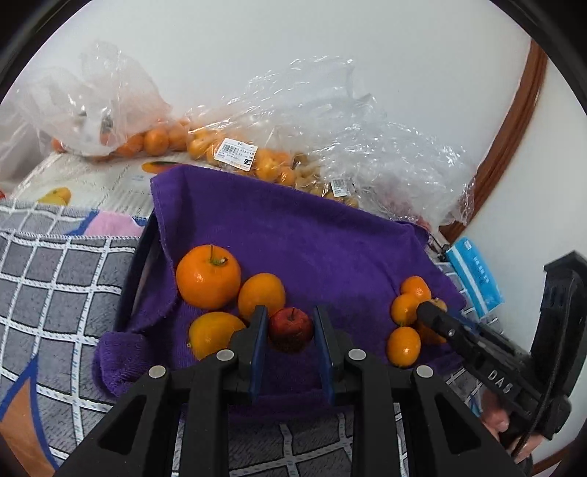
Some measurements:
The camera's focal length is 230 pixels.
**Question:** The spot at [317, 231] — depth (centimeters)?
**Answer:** 26.3 centimeters

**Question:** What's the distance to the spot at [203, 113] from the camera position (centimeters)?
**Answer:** 27.0 centimeters

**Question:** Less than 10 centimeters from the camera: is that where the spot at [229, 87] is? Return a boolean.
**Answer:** false

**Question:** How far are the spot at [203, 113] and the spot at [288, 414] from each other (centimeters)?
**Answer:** 36.4 centimeters

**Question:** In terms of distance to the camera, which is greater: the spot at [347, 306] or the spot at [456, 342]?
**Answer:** the spot at [347, 306]

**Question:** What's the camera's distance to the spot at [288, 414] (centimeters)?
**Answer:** 9.8 centimeters

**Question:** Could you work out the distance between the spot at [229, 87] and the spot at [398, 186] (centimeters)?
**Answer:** 31.6 centimeters

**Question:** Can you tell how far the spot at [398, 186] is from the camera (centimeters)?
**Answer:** 31.6 centimeters

